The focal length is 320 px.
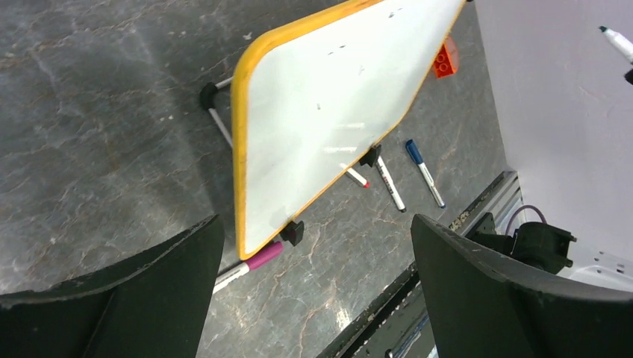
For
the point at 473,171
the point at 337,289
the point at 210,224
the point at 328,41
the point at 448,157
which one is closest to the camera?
the point at 210,224

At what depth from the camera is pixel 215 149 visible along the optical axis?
11.69 inches

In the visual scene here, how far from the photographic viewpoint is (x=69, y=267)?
0.22 m

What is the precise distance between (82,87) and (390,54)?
0.757 feet

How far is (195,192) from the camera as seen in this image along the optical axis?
283 mm

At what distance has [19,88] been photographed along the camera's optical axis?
211 millimetres

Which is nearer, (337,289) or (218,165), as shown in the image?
(218,165)

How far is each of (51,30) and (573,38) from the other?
2.674 ft

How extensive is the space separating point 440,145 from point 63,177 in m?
0.52

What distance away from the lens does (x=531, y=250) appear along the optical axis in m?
0.50

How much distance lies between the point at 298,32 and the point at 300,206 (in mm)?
200

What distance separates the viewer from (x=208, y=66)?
0.30 meters

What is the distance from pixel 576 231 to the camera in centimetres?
76.8

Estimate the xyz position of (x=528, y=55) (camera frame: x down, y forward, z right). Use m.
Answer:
(-0.270, 0.691, 0.445)

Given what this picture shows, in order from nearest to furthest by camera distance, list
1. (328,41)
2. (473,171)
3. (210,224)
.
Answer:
1. (210,224)
2. (328,41)
3. (473,171)

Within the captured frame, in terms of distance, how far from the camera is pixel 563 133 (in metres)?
0.70

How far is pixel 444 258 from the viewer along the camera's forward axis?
10.9 cm

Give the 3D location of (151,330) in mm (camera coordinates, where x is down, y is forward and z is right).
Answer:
(40, 85, -45)

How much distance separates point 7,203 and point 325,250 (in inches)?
10.88

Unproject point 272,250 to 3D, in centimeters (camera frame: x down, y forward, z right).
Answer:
(6.9, 31.9, -4.9)

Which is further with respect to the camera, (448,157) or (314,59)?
(448,157)

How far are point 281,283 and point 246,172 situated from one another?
18.6 centimetres

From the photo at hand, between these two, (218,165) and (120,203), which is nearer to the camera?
(120,203)
